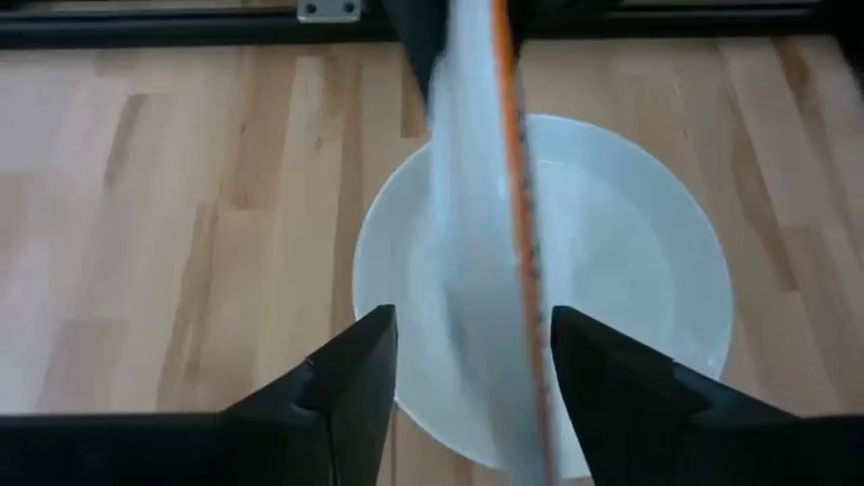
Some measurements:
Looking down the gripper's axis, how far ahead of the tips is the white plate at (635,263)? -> 16.8 centimeters.
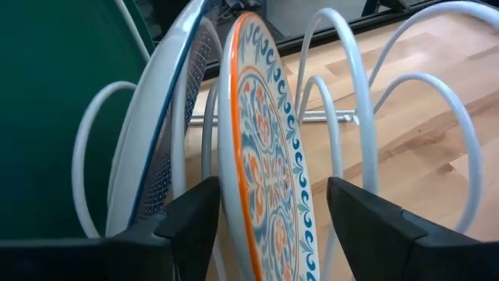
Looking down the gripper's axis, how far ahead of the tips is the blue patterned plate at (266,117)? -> 6.0 centimeters.
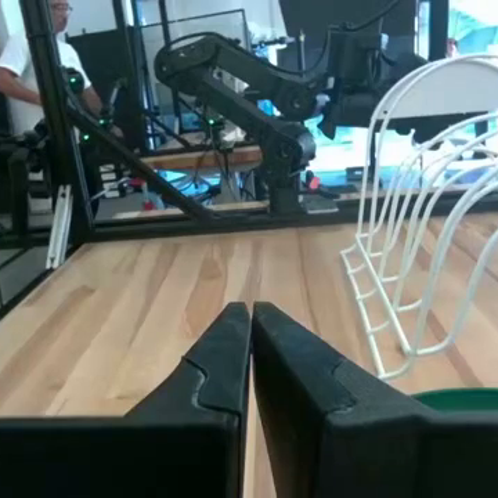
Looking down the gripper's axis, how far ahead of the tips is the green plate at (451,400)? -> 15.1 centimeters.
